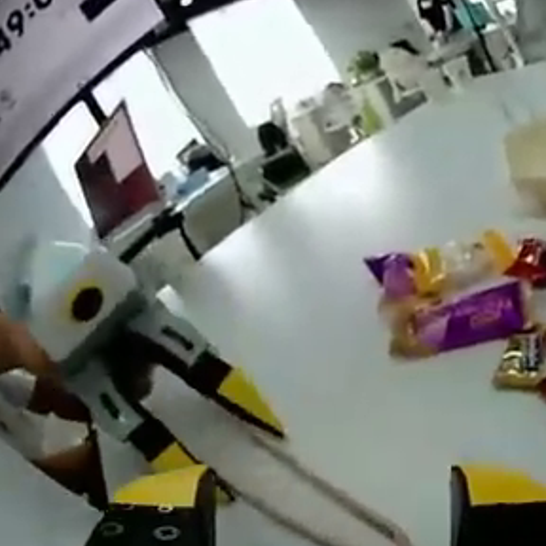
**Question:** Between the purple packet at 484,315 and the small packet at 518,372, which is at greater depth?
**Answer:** The purple packet

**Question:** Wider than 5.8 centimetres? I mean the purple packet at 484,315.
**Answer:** Nope

